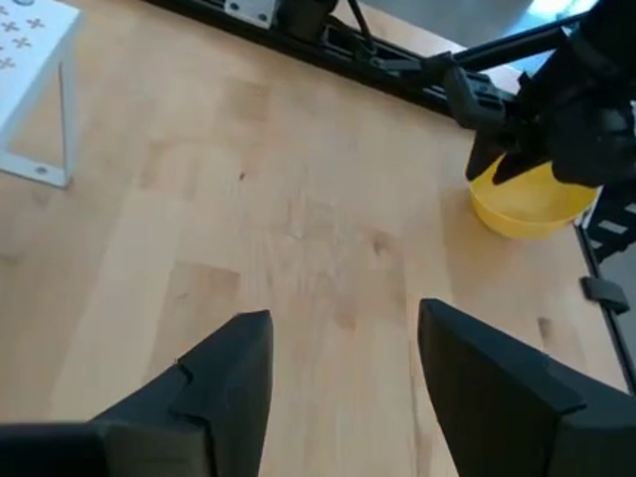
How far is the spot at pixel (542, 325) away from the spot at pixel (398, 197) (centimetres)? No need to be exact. Roughly 18 cm.
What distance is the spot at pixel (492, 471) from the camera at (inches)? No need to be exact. I'd estimate 3 in.
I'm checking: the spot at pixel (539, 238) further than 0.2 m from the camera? Yes.
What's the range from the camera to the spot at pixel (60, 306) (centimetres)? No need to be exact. 29 cm or so.
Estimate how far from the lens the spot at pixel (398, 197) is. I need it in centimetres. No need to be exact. The depth is 47 cm.
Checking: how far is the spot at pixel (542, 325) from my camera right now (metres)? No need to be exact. The camera is 0.45 m from the spot at pixel (542, 325).
